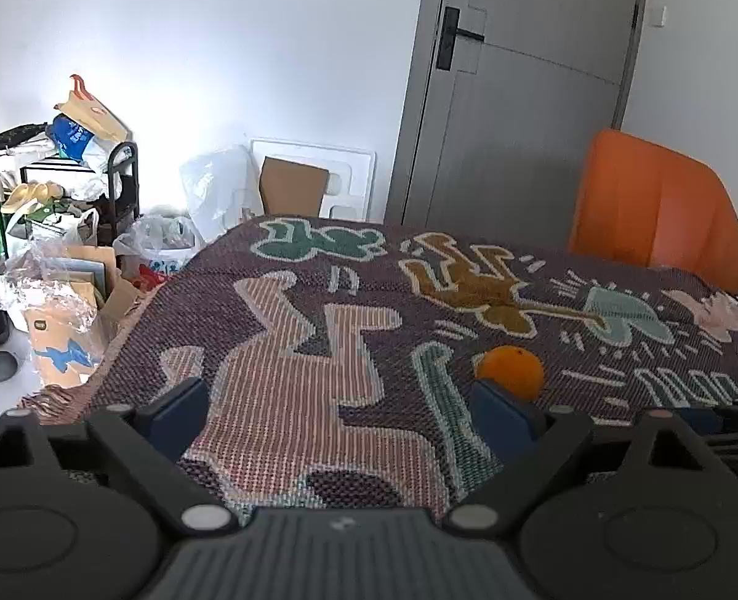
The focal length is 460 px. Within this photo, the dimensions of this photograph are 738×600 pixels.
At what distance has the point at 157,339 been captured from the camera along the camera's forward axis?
0.279 metres

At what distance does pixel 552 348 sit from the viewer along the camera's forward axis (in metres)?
0.341

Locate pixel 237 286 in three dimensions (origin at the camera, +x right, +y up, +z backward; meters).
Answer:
(-0.102, 0.010, -0.346)

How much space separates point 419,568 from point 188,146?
1776mm

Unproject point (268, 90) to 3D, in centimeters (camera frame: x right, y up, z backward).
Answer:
(-35.5, 74.4, -148.7)

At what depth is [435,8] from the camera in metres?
1.347

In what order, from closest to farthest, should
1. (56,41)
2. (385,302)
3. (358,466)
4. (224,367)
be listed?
(358,466), (224,367), (385,302), (56,41)

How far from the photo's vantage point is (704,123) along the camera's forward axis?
1082 millimetres

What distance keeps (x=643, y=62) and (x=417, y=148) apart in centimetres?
99.5

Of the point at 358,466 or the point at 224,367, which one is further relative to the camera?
the point at 224,367

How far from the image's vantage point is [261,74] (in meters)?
1.453

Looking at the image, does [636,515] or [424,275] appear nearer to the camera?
[636,515]

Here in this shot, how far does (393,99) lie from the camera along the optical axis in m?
1.520

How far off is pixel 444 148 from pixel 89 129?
4.293 ft

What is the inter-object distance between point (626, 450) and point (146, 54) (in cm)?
181.7

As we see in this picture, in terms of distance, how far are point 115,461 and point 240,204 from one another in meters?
1.494

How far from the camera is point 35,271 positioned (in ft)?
3.059

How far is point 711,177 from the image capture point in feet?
2.478

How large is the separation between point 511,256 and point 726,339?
283 mm

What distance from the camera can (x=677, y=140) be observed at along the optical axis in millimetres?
1224

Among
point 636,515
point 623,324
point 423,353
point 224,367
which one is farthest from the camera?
point 623,324

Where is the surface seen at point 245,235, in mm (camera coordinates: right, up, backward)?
(-120, 63, -430)

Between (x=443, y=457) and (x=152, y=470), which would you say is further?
(x=443, y=457)
